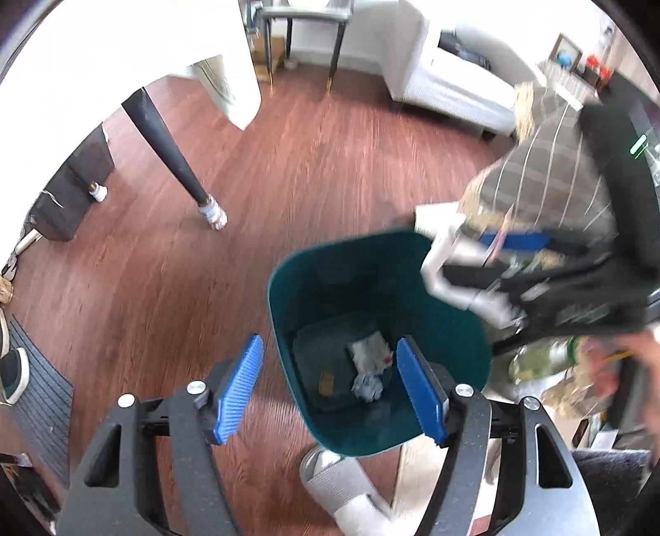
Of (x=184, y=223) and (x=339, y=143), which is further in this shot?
(x=339, y=143)

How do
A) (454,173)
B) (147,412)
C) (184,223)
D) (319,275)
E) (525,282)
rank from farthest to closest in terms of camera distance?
(454,173), (184,223), (319,275), (525,282), (147,412)

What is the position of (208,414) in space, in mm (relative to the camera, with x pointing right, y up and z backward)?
(-41, -49, -70)

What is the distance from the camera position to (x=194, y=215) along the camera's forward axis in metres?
0.60

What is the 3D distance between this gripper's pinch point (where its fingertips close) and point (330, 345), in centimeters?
38.2

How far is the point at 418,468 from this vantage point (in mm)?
397

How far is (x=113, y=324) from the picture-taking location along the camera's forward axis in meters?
0.44

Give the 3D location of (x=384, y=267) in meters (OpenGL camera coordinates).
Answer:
(0.084, 0.009, -0.371)

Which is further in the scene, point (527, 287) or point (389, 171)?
point (389, 171)

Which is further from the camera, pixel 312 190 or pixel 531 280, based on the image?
pixel 312 190

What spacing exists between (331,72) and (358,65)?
0.46 meters

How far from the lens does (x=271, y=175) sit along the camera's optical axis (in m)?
0.69

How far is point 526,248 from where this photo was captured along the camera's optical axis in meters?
0.15

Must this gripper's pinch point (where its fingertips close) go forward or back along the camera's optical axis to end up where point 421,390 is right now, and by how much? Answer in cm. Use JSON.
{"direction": "back", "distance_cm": 4.3}

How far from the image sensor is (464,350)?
281 millimetres

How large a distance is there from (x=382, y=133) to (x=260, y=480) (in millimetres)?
1137

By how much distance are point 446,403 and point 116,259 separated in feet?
2.51

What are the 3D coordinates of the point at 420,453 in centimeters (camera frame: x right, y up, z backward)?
(19.6, -38.3, -41.4)

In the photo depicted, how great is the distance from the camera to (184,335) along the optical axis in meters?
0.47

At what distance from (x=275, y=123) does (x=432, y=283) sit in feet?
3.00

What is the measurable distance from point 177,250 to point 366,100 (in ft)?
3.42

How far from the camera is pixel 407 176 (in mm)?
765

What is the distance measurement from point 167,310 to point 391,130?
99.5 cm

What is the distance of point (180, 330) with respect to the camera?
0.47 m

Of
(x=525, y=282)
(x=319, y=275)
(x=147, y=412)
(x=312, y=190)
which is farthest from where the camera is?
(x=312, y=190)

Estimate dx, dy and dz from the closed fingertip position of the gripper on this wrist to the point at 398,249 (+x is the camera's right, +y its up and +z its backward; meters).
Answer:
(0.094, 0.067, -0.195)

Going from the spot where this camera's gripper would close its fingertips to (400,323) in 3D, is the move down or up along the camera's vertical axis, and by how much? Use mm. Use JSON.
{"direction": "down", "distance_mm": 55}
